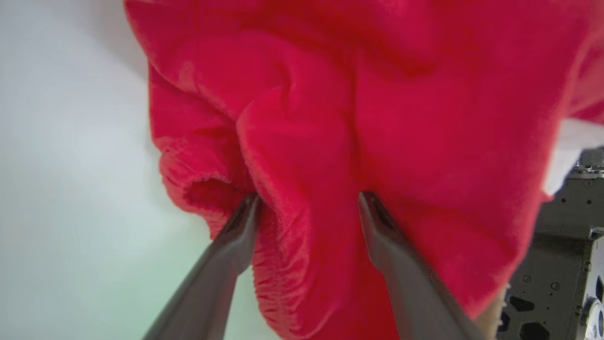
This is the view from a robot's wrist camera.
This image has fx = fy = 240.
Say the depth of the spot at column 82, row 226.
Close to 4.6 in.

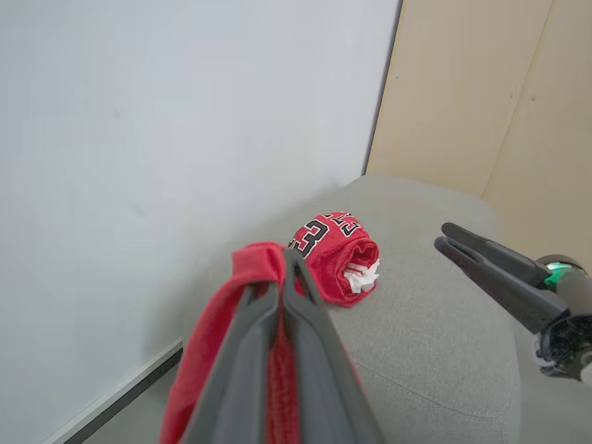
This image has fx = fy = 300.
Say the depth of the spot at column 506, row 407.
Close to 15.8 in.

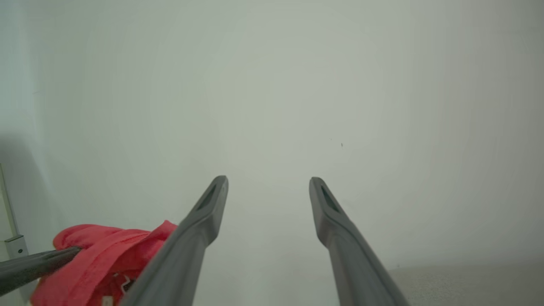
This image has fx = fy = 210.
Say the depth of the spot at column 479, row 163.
Close to 18.9 in.

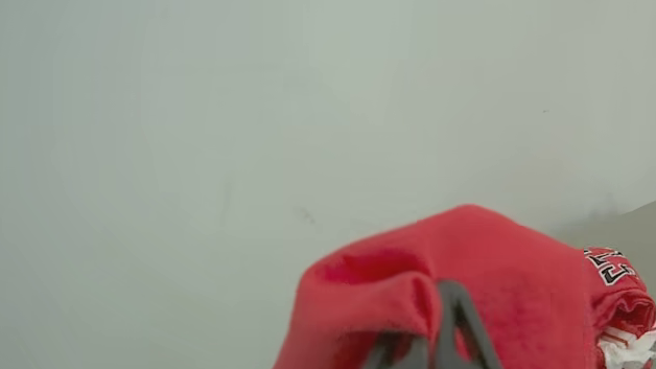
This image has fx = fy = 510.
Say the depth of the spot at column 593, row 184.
Close to 44.9 in.

